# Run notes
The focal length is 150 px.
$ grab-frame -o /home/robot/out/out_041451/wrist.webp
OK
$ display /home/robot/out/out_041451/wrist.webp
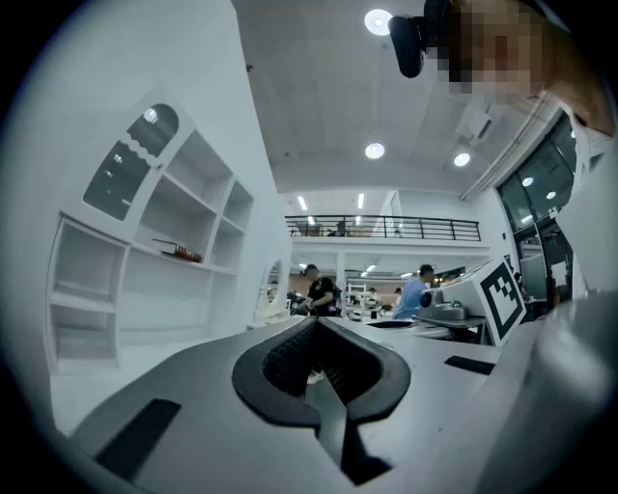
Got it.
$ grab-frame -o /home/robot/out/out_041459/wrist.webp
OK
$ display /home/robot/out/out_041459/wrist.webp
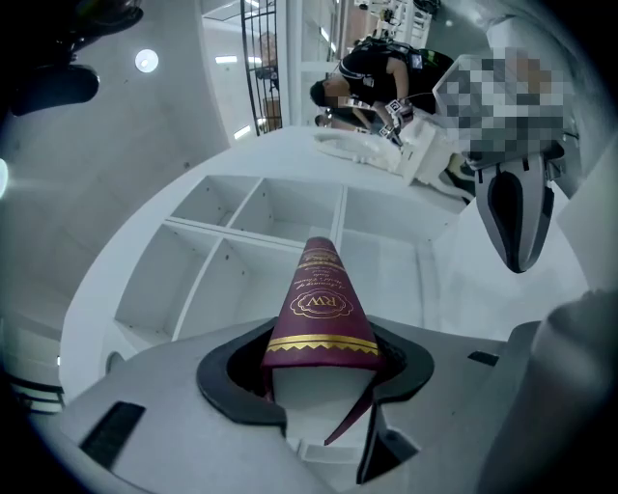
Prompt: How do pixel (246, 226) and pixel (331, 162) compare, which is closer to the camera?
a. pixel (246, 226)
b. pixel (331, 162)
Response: a

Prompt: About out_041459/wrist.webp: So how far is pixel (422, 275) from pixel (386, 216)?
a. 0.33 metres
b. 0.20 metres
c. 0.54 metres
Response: a

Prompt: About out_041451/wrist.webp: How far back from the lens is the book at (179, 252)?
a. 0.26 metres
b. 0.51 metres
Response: b

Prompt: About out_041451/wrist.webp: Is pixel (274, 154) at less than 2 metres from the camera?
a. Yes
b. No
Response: b

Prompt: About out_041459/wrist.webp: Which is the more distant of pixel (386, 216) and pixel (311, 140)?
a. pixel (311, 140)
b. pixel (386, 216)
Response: a

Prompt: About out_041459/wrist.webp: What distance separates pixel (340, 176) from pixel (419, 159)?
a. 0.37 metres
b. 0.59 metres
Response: b

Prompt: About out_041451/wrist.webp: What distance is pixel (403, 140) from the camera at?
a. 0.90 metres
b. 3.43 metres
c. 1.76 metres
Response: b

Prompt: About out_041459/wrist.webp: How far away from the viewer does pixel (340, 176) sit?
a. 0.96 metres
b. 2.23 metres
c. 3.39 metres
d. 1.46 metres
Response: a

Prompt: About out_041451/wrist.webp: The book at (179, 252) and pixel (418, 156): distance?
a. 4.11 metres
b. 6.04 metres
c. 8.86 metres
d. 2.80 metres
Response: b

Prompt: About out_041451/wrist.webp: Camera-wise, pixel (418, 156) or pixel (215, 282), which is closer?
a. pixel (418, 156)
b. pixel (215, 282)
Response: b

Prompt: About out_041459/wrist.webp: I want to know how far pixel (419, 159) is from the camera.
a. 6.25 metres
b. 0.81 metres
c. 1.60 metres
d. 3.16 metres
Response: b

